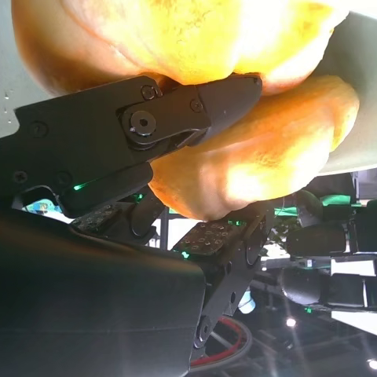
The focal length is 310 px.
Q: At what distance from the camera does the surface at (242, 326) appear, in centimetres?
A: 509.2 cm
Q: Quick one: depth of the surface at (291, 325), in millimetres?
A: 4892 mm
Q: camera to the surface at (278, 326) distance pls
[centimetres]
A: 494.7 cm
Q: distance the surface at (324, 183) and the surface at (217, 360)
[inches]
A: 166.0 in
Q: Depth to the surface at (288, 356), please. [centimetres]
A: 431.4 cm
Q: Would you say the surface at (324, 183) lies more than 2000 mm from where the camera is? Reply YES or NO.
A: NO
